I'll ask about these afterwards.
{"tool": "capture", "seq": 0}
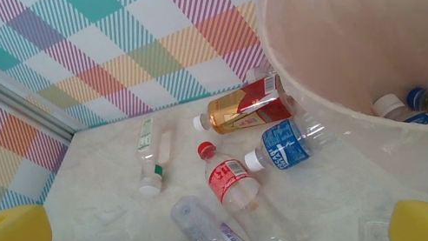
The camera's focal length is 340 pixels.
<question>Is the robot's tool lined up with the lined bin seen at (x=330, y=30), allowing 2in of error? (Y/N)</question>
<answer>N</answer>
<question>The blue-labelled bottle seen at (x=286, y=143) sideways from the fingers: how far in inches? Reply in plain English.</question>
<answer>The sideways correction needed to align the end effector with the blue-labelled bottle seen at (x=286, y=143) is 3.9in right.</answer>
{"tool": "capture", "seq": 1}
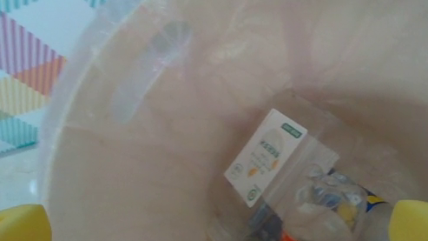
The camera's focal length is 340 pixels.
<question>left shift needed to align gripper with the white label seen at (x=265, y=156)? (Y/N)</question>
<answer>N</answer>
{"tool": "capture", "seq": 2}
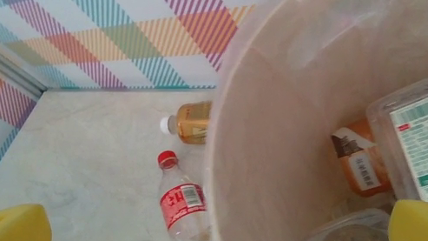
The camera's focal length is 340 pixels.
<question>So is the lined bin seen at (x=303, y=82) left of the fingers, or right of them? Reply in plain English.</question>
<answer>Relative to the gripper, the lined bin seen at (x=303, y=82) is on the right.</answer>
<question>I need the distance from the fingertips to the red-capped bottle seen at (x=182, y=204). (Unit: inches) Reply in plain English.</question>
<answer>Right now, the red-capped bottle seen at (x=182, y=204) is 14.5in from the gripper tips.</answer>
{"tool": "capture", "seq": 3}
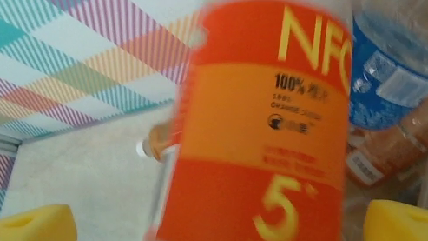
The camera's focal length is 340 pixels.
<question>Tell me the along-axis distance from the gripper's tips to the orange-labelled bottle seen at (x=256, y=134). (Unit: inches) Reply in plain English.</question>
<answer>In the gripper's forward direction, the gap from the tips to the orange-labelled bottle seen at (x=256, y=134) measures 0.5in.</answer>
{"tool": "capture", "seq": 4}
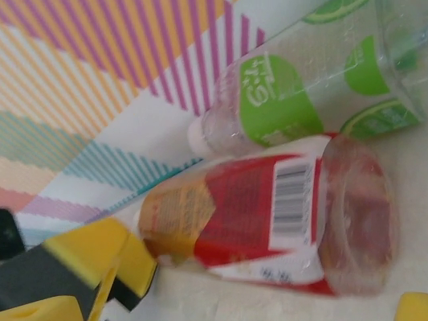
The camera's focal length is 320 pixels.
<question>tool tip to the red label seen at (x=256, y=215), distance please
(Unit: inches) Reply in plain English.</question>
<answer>The red label seen at (x=256, y=215) lies roughly 1.8in from the fingertips.</answer>
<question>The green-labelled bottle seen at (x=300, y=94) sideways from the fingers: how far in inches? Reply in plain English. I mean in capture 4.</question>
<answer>The lateral shift required before the jaws line up with the green-labelled bottle seen at (x=300, y=94) is 1.1in right.</answer>
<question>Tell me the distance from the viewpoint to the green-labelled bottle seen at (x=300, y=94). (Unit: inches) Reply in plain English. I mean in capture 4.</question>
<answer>The z-distance from the camera to the green-labelled bottle seen at (x=300, y=94) is 5.5in.</answer>
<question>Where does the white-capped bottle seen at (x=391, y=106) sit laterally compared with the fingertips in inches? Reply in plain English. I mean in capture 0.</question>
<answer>In the left-right direction, the white-capped bottle seen at (x=391, y=106) is displaced from the claw by 8.1in right.</answer>
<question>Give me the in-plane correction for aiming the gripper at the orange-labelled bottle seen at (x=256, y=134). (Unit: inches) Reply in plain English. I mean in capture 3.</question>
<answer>For a straight-on approach to the orange-labelled bottle seen at (x=256, y=134), shift the end effector 0.4in right and 0.8in up.</answer>
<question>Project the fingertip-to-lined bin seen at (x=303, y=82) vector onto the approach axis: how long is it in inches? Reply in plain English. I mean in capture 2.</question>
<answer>The lined bin seen at (x=303, y=82) lies ahead of the gripper tips, along the gripper axis, by 5.8in.</answer>
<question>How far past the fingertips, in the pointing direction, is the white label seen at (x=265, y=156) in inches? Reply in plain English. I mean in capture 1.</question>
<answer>Along where the gripper points, the separation between its tips and the white label seen at (x=265, y=156) is 8.0in.</answer>
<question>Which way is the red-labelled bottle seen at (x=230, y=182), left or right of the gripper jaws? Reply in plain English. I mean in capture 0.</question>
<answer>Relative to the end effector, the red-labelled bottle seen at (x=230, y=182) falls on the right.</answer>
